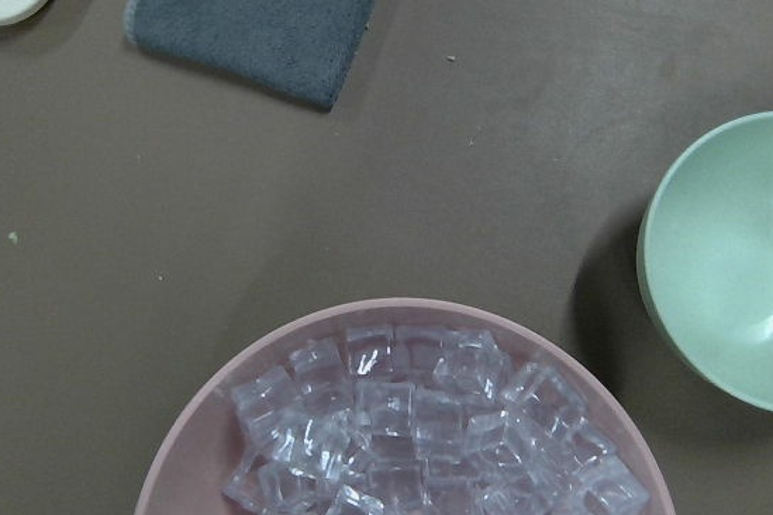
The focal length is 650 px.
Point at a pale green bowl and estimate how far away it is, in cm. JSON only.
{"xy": [738, 234], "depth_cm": 33.9}
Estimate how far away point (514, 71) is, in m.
0.360
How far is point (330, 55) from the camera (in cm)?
35.1
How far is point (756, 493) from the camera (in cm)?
32.7
